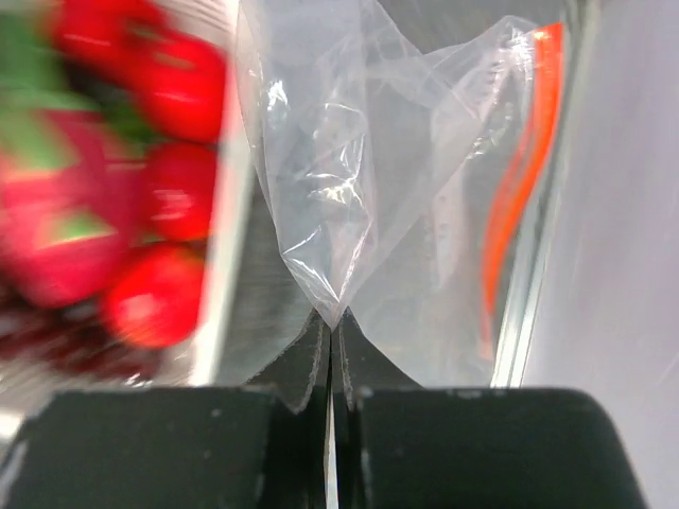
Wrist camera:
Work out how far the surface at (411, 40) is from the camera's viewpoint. approximately 37.0 cm
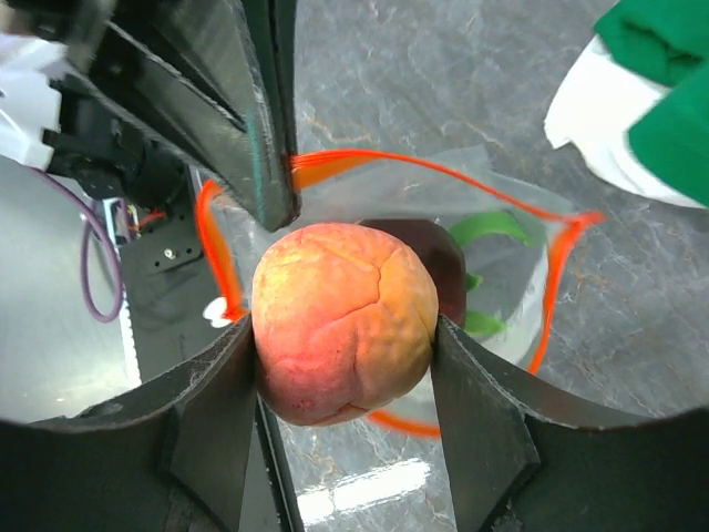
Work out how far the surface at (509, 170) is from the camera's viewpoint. approximately 40.0 cm
